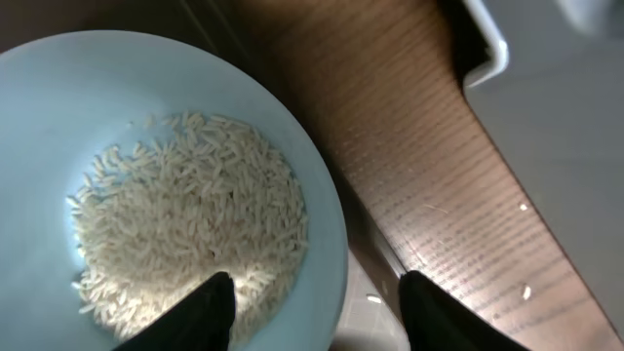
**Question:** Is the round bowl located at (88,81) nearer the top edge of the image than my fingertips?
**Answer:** Yes

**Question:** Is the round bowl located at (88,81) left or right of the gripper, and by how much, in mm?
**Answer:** Left by 63 mm

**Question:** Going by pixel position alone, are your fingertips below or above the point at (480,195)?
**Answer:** Below

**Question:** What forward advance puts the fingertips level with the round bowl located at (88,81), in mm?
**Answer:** 20 mm

